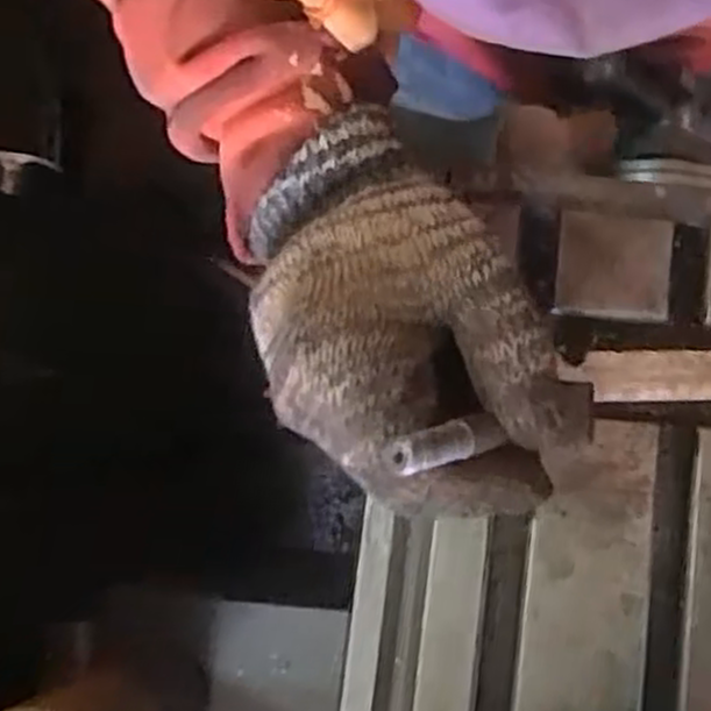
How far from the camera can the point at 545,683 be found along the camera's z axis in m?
0.358

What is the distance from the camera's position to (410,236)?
31.3cm

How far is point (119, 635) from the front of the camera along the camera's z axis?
58.1 centimetres

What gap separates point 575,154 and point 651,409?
984 mm

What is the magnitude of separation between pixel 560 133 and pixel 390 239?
1068 millimetres

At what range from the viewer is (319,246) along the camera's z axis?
318 millimetres

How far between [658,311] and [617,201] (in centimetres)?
5.6

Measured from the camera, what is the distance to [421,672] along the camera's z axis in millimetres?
366

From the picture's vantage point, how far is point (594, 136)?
1.295m

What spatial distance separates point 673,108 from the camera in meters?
0.457

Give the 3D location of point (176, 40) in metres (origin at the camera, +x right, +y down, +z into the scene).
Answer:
(-0.058, -0.110, 0.332)

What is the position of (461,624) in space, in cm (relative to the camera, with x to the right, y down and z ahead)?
(4.4, 10.5, 36.4)

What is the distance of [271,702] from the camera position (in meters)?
0.563

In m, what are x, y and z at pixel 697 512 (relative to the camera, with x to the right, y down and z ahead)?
(0.140, 0.064, 0.356)

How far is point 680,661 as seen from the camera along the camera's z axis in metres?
0.346
